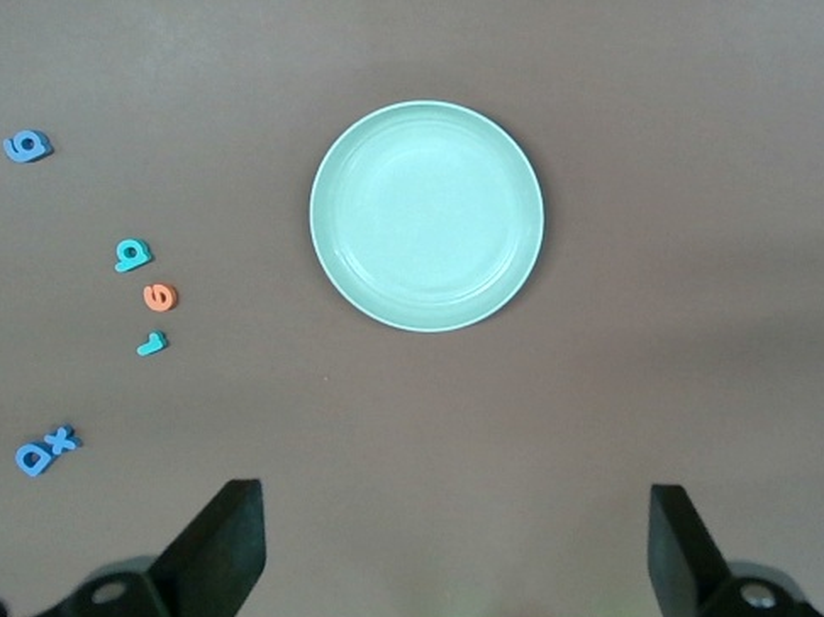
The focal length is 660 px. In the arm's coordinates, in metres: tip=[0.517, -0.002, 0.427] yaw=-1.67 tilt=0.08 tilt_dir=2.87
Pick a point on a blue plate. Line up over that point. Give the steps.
Blue plate: pixel (424, 199)
Going straight down, the gripper lands at: (495, 235)
Gap right in the picture ≈ -0.061 m
Gap up in the picture ≈ 0.032 m
Picture right, in the arm's axes = (cos(yaw), sin(yaw)) = (cos(-1.67), sin(-1.67)) = (-0.099, -0.995)
Picture up, in the arm's axes = (-sin(yaw), cos(yaw)) = (0.995, -0.099)
Move = gap right × picture right + gap up × picture up = -0.061 × (-0.099, -0.995) + 0.032 × (0.995, -0.099) = (0.038, 0.058) m
New position = tip + move = (0.517, -0.002) + (0.038, 0.058) = (0.555, 0.056) m
Length of the move = √(0.038² + 0.058²) = 0.069 m
Already lined up (within 0.02 m)? 0.069 ≥ 0.02, so no
